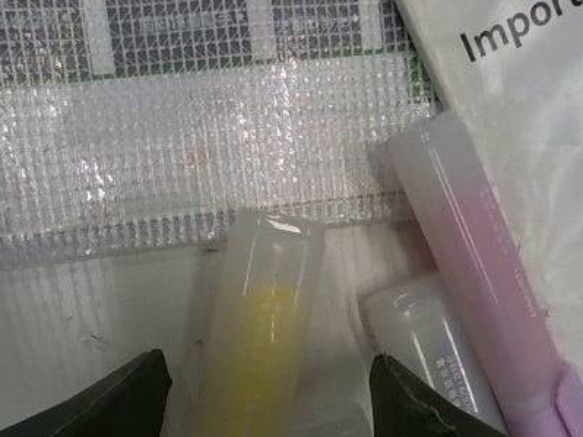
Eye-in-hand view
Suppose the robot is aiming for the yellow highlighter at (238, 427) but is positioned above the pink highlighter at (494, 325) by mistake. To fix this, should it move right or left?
Left.
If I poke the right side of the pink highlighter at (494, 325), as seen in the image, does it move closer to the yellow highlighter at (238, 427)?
Yes.
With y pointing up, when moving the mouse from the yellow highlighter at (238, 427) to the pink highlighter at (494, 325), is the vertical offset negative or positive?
Positive.
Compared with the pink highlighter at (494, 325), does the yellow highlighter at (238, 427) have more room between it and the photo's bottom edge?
No.
